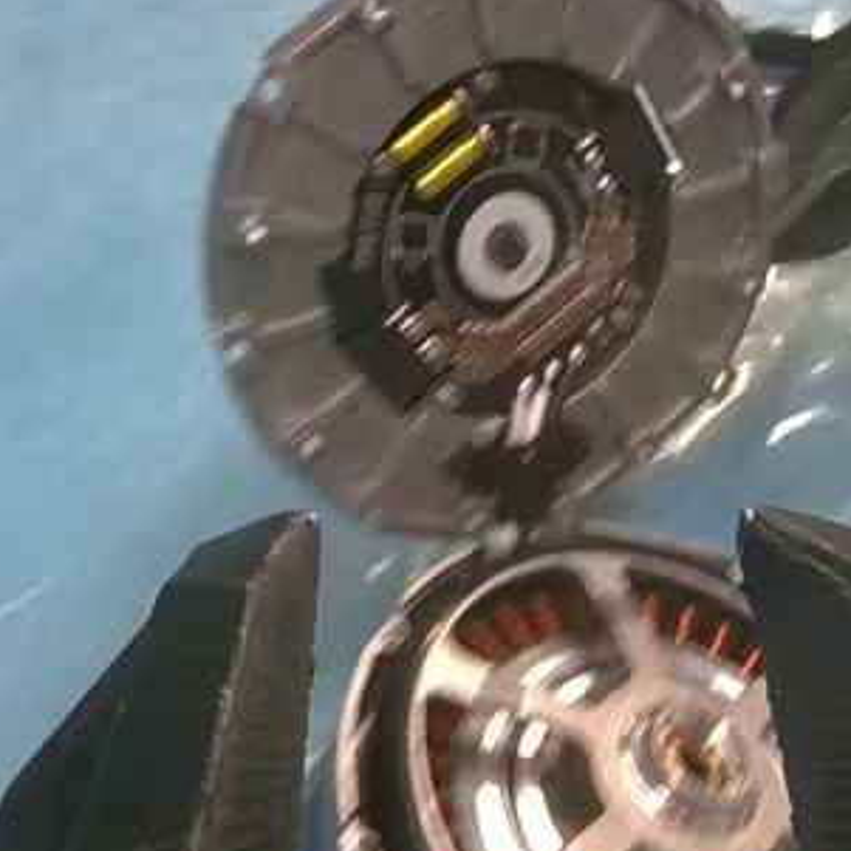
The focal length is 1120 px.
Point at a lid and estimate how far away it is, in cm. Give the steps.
Position in the image: (501, 165)
Endpoints: (250, 413), (737, 35)
Span in the image = √((737 - 250)² + (413 - 35)²) = 616 px
Physical span ≈ 8.2 cm
Distance = focal length × physical span / span in the image = 1120 × 8.2 / 616 = 14.9 cm
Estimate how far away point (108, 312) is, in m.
0.247
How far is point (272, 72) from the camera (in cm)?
12.7
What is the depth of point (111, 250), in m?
0.263
